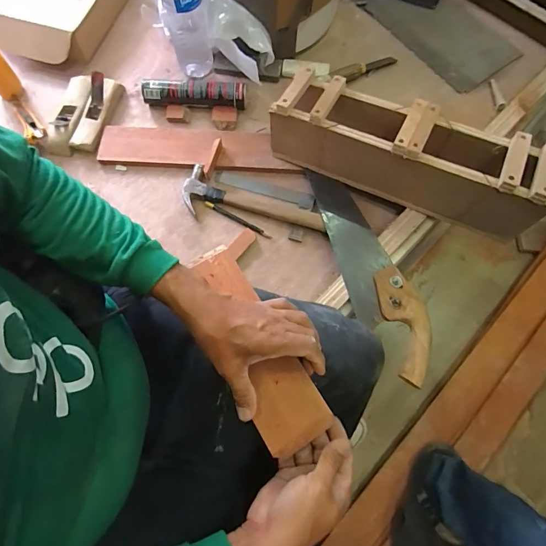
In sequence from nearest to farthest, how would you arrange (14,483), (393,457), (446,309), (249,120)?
(14,483) → (249,120) → (393,457) → (446,309)

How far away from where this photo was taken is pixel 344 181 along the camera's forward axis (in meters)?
0.649

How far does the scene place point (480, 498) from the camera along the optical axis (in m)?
0.655

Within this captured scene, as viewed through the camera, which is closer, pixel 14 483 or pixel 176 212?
pixel 14 483

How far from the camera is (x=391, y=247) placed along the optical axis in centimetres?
61.8

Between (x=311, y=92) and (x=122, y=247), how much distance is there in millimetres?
434

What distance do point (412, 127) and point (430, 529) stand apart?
75.5cm

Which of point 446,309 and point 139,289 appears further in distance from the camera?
point 446,309

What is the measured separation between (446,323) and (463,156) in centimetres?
53.8

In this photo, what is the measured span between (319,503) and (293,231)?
42.1 centimetres

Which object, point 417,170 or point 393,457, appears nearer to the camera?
point 417,170

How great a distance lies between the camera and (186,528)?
0.387m

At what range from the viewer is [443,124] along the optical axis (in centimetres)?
55.3

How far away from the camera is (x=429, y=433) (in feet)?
2.766

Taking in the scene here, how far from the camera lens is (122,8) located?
2.620 ft

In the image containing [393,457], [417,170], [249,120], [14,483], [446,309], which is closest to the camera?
[14,483]

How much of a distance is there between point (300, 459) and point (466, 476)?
0.462 m

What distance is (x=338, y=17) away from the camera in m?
0.811

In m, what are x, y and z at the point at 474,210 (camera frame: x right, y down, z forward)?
(0.319, -0.100, 0.570)

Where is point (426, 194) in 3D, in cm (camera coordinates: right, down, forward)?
(25.1, -13.1, 58.6)

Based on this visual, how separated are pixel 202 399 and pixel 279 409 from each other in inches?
3.85

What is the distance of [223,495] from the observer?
402 mm

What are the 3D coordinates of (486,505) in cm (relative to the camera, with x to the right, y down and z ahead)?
(36.5, 39.8, 63.8)
